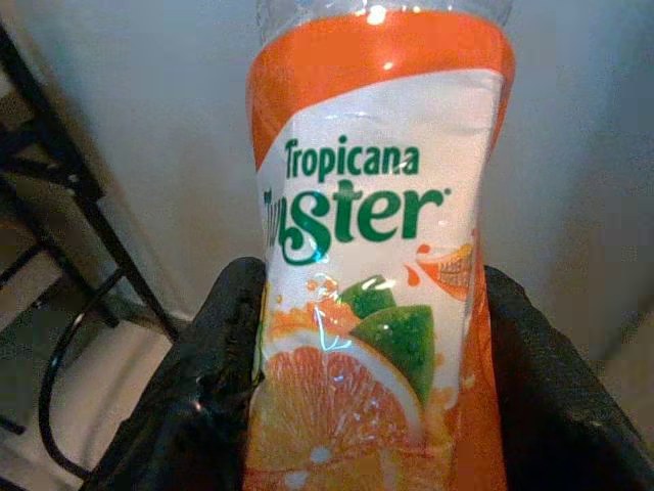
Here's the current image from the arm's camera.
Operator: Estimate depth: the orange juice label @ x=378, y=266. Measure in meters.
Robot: 0.062 m.
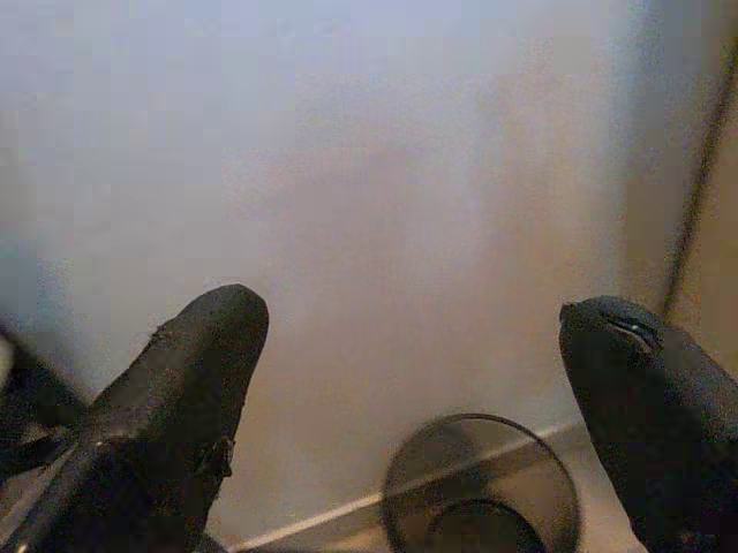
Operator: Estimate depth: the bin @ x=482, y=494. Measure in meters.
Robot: 0.855 m.
